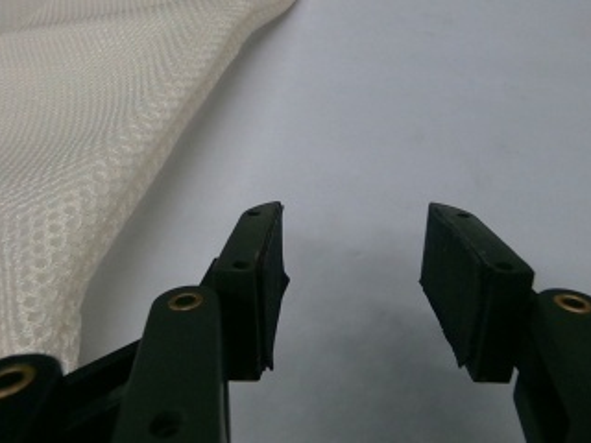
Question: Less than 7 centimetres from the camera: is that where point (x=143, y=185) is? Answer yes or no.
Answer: no

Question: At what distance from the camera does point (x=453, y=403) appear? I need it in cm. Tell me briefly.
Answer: Point (x=453, y=403) lies at roughly 10.8 centimetres from the camera.

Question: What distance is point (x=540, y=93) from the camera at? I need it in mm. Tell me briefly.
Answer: The camera is separated from point (x=540, y=93) by 171 millimetres.

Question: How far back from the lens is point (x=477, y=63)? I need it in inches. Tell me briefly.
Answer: In camera coordinates, point (x=477, y=63) has a depth of 7.4 inches.

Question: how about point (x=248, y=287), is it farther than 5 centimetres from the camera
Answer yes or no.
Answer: yes

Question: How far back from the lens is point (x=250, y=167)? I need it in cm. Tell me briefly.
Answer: The z-distance from the camera to point (x=250, y=167) is 16.8 centimetres.

